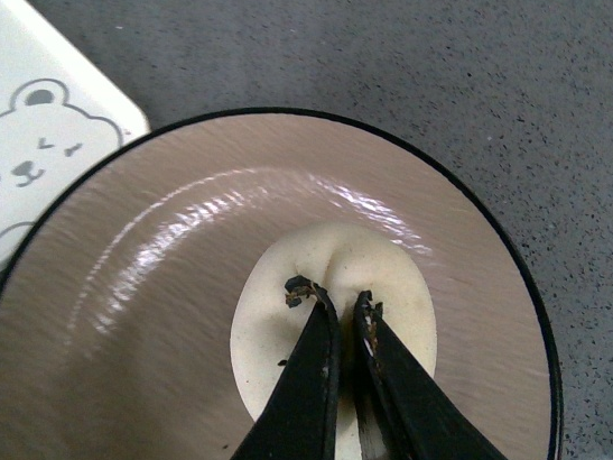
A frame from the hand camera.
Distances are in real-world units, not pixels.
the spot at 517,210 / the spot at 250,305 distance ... 0.203 meters
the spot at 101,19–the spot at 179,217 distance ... 0.200 meters
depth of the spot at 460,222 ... 0.201 meters
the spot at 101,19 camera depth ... 0.316 meters
